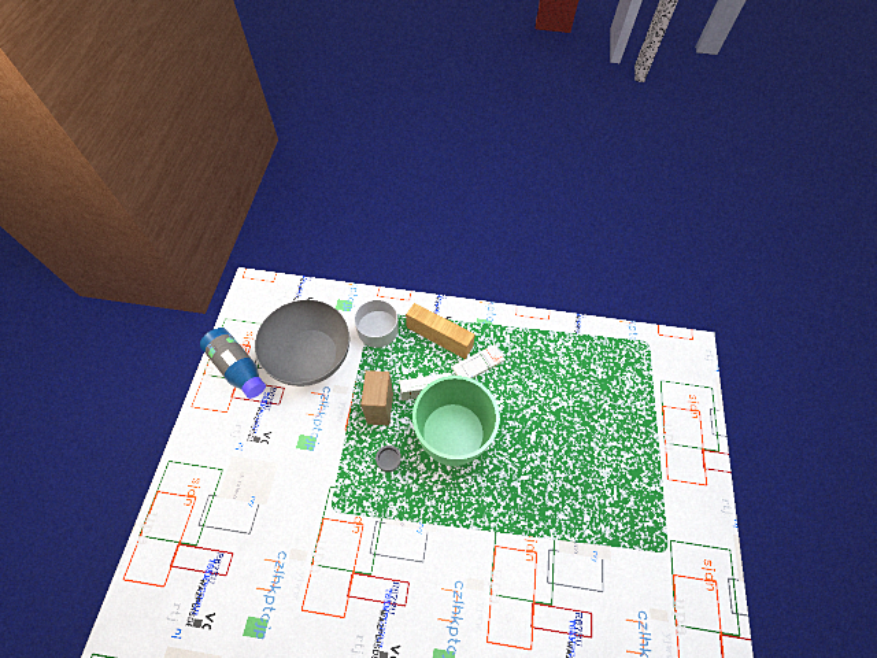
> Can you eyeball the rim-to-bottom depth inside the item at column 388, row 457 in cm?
1.0
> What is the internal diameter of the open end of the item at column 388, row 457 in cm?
2.7
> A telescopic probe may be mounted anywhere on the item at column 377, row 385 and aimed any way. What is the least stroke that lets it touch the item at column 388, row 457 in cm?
3.1
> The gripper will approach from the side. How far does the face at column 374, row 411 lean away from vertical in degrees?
1
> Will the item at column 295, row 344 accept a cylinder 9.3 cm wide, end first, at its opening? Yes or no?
Yes
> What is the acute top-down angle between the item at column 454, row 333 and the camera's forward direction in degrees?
62
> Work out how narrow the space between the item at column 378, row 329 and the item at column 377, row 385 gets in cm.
7.2
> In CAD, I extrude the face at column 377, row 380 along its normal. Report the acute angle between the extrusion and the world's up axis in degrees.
0
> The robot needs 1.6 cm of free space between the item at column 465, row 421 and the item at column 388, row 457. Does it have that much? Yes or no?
Yes
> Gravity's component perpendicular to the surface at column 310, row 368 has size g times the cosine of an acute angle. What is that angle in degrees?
0
